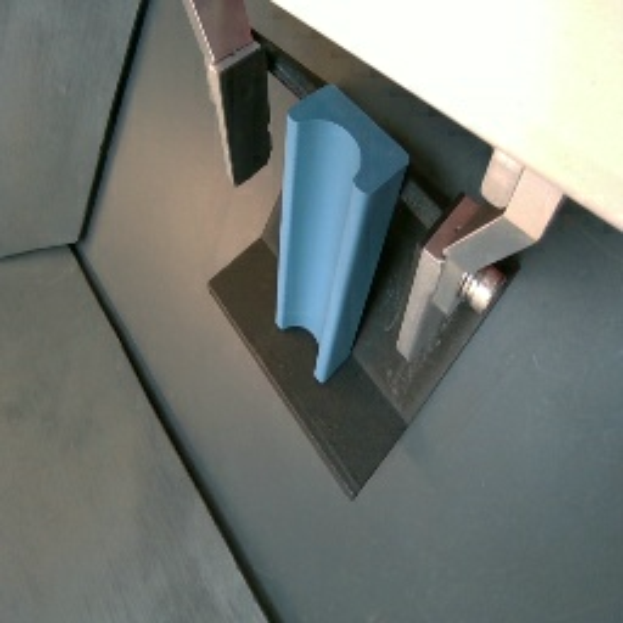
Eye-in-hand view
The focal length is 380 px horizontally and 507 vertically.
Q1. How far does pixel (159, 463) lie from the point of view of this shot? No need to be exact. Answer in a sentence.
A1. From where the picture was taken, pixel (159, 463) is about 11 inches away.

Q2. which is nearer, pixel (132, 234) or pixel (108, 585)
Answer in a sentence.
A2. Of pixel (132, 234) and pixel (108, 585), nearest the camera position is pixel (108, 585).

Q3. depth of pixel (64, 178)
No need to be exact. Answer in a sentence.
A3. The depth of pixel (64, 178) is 13 inches.

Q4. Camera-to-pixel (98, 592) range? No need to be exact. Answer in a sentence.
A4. Measured from the camera, pixel (98, 592) is 10 inches away.

